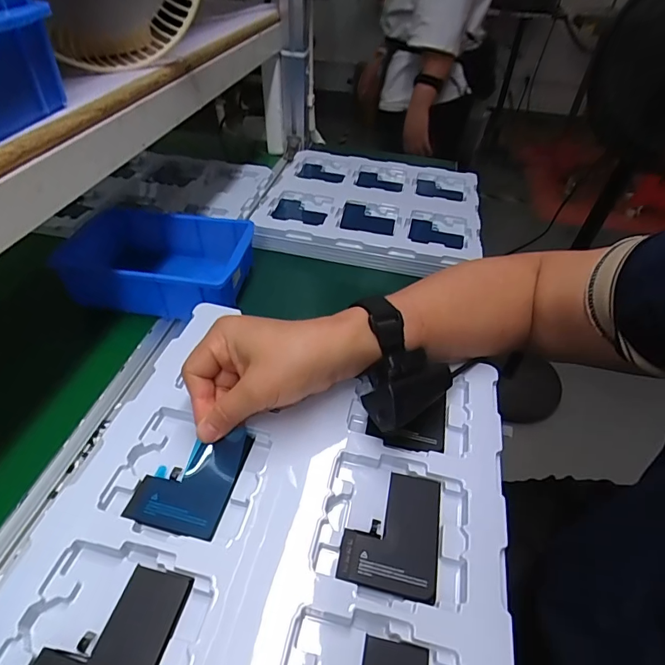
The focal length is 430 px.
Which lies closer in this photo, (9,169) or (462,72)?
(9,169)

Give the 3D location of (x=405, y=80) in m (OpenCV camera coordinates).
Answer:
(0.223, -0.769, 1.318)

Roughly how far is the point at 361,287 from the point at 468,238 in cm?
16.2

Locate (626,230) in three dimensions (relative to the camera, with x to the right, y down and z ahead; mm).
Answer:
(1451, -506, 2137)

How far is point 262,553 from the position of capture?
0.258 meters

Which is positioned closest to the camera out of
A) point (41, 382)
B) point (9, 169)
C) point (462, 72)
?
point (9, 169)

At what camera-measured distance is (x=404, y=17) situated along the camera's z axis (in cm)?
110.9

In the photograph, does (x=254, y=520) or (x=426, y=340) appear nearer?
(x=254, y=520)

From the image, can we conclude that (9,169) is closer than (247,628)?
No

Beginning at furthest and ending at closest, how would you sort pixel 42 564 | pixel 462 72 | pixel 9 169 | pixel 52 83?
pixel 462 72 > pixel 52 83 > pixel 9 169 > pixel 42 564

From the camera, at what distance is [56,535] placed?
256mm

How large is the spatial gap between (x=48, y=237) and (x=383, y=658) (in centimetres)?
63.0

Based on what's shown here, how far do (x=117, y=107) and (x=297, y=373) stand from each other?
28.4cm

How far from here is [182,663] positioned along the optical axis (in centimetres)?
22.1

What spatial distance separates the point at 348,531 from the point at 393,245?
1.292 ft

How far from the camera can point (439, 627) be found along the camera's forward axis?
236mm

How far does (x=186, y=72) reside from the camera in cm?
46.1

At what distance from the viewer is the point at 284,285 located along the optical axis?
2.105 feet

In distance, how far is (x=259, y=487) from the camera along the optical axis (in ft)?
0.942

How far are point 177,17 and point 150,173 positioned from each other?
1.293ft

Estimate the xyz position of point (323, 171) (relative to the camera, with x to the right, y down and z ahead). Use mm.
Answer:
(-16, -279, 751)

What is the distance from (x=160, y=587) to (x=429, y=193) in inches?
25.13

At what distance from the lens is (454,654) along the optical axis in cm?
22.9
